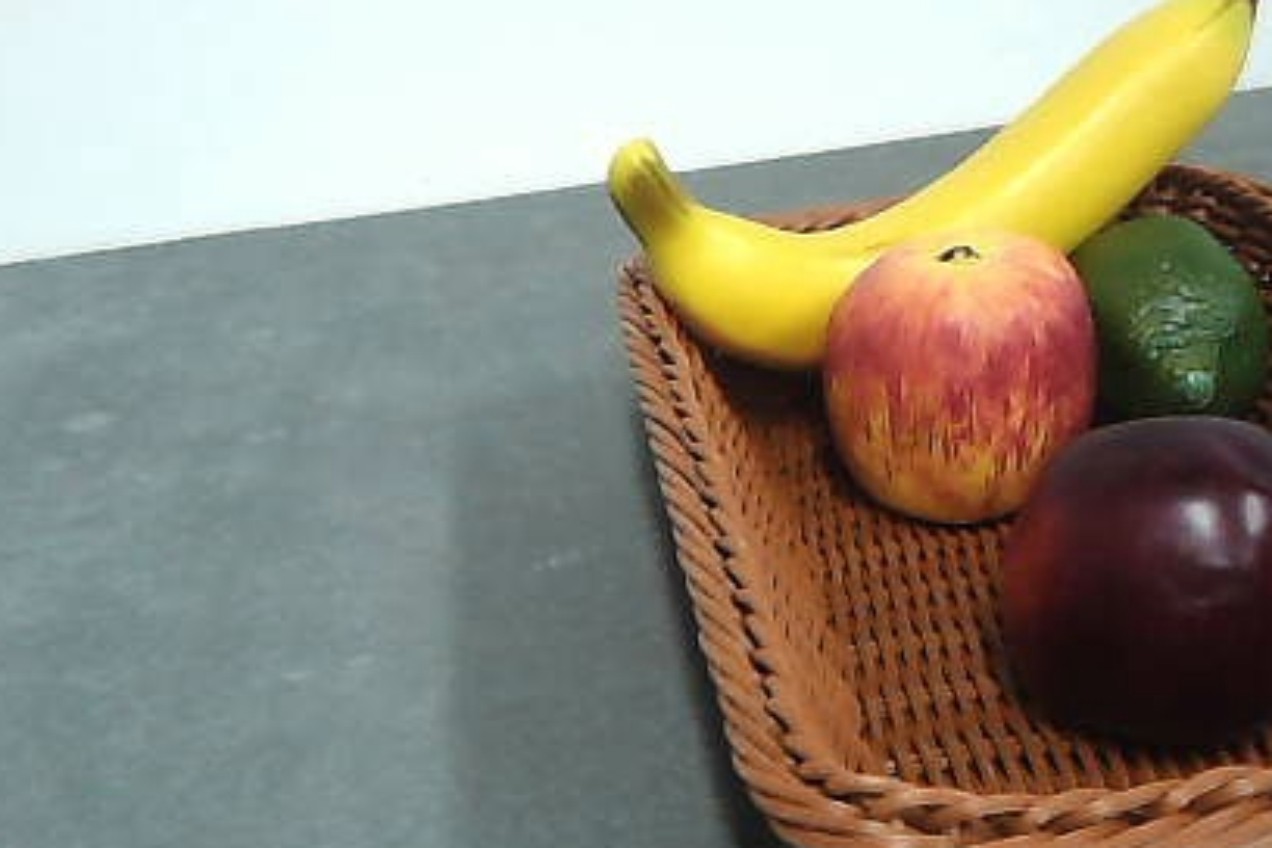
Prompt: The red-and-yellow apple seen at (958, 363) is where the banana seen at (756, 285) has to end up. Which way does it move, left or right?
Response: right

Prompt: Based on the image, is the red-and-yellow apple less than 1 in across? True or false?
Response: false

